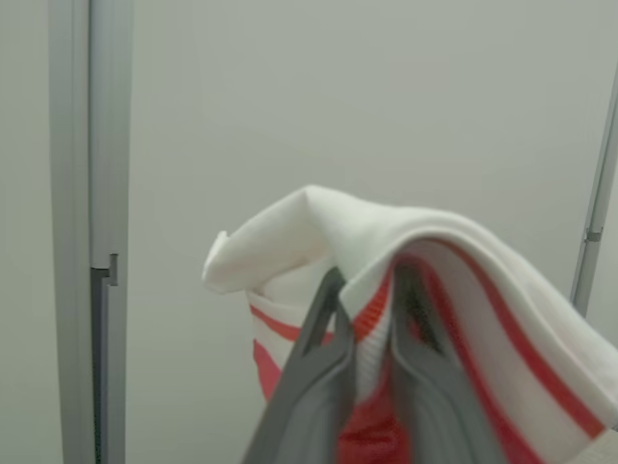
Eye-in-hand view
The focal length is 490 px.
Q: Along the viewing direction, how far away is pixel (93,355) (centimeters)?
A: About 55 cm from the camera.
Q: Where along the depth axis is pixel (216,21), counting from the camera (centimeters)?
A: The camera is 53 cm from pixel (216,21).
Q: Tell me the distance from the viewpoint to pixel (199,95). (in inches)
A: 22 in.
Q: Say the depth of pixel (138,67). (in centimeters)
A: Approximately 52 cm.
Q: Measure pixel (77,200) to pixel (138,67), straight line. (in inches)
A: Roughly 6 in.
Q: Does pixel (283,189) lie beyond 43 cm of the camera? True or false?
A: true
